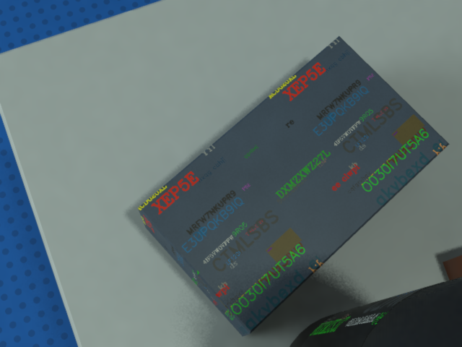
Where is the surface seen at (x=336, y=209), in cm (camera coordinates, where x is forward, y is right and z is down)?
(29.3, 4.7, 1.6)

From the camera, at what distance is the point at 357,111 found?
0.305 metres

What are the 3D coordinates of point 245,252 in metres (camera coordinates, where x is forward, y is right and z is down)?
(0.286, 0.006, 0.034)

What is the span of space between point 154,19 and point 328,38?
9.6cm

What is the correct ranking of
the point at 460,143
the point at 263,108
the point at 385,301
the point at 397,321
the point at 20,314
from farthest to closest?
the point at 20,314, the point at 460,143, the point at 263,108, the point at 385,301, the point at 397,321

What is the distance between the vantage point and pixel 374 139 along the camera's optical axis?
0.992 feet

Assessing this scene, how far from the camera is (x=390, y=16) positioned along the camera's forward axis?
374 mm

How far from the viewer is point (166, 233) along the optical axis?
286mm

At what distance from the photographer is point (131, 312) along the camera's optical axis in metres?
0.325

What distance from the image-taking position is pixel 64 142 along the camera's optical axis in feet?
1.133

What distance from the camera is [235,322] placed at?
0.970 ft

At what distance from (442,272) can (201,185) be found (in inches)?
5.35

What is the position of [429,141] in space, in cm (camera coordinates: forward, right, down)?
(30.3, 9.1, -1.5)

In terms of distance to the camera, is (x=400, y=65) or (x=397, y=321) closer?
(x=397, y=321)

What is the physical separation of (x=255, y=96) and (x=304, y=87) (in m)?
0.054

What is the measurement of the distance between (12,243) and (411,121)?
0.849 meters

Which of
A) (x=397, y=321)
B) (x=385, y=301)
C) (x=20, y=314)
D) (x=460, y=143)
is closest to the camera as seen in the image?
(x=397, y=321)

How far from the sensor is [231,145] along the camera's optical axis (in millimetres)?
298

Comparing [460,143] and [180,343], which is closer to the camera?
[180,343]

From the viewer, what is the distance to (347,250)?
33.8 centimetres

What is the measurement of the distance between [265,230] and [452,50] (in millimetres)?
165

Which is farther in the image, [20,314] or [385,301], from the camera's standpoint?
[20,314]

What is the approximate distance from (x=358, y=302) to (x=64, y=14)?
93.9 cm
